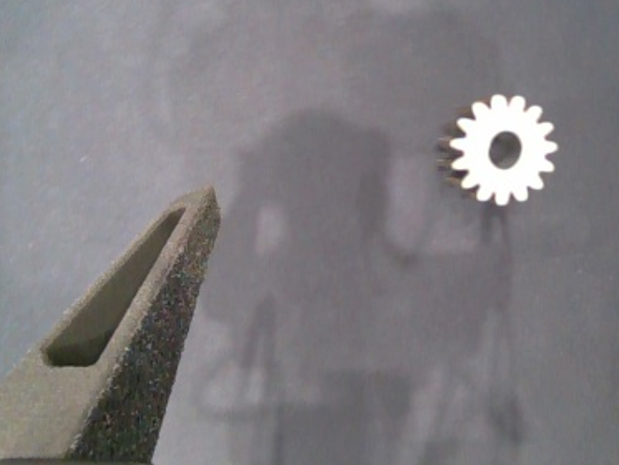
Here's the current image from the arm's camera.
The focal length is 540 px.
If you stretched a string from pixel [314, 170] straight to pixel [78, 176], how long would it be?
9.0 centimetres

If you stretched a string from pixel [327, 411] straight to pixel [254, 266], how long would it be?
7.2 centimetres

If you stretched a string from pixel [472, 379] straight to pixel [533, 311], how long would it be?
4.2 centimetres

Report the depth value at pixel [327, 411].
23.7 centimetres

